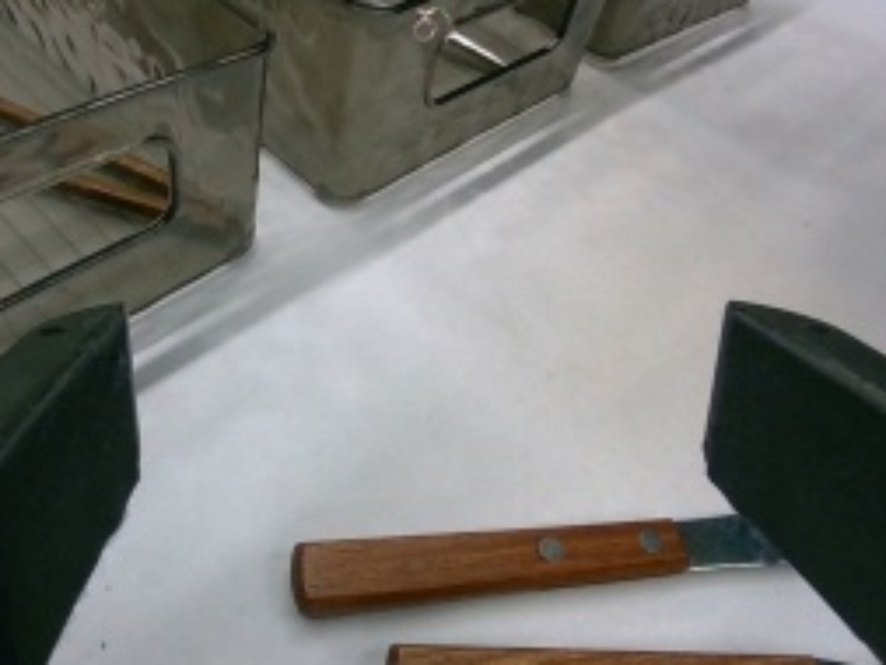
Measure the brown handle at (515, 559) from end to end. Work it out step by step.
Physical span ~ 9.6 cm
Opposite edges: (296, 581), (680, 543)
Apparent span = sqrt((680 - 296)**2 + (581 - 543)**2) = 386 px
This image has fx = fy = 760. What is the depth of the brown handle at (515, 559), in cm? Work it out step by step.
Distance from the camera = focal length * physical span / apparent span = 760 * 9.6 / 386 = 18.9 cm
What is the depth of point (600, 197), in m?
0.296
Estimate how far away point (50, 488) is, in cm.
7.2
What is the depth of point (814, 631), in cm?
18.7
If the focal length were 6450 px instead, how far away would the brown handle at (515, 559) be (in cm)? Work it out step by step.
Distance from the camera = focal length * physical span / apparent span = 6450 * 9.6 / 386 = 160.4 cm
